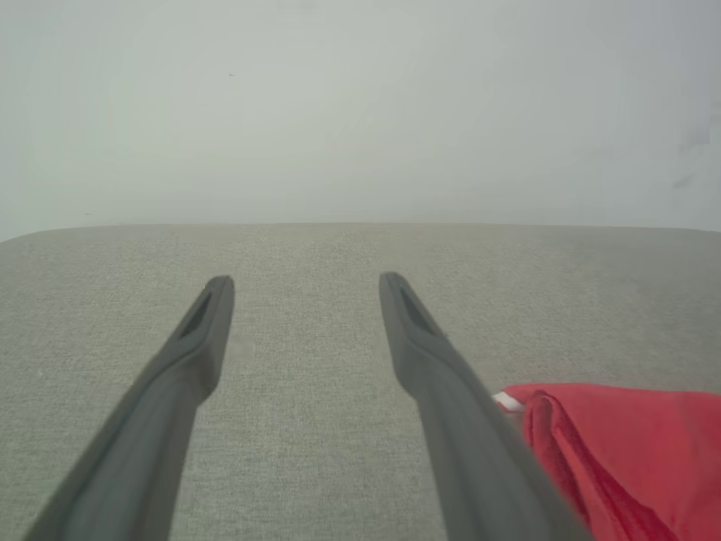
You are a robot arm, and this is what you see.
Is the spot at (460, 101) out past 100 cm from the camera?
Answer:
No
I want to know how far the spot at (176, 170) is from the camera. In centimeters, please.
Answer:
Roughly 58.9 cm
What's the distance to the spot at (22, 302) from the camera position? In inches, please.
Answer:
Roughly 11.4 in
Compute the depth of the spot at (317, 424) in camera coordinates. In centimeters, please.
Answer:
Roughly 22.3 cm
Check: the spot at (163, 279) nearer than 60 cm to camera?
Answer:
Yes
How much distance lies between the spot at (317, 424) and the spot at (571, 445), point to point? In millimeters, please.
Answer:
Roughly 134 mm
